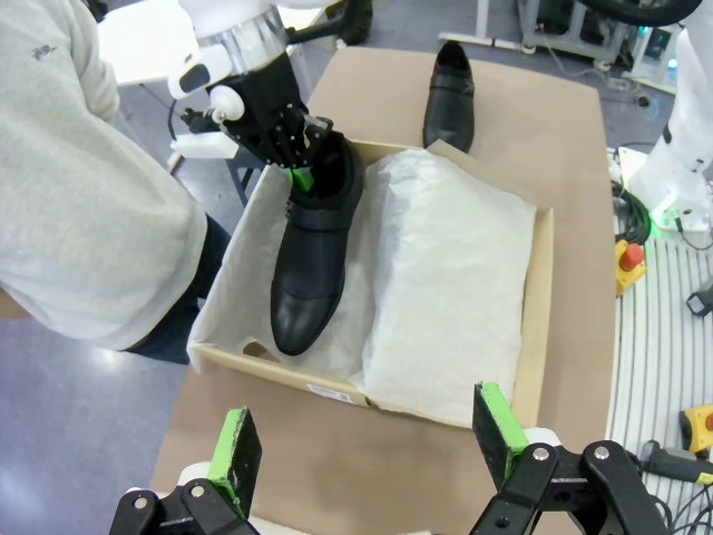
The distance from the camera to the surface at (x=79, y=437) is 1.477 m.
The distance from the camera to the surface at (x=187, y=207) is 0.696 m.
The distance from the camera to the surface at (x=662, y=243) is 0.678 m.
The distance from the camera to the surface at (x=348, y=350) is 0.543 m.
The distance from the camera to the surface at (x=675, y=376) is 0.567 m.
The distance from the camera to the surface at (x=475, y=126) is 0.670 m.
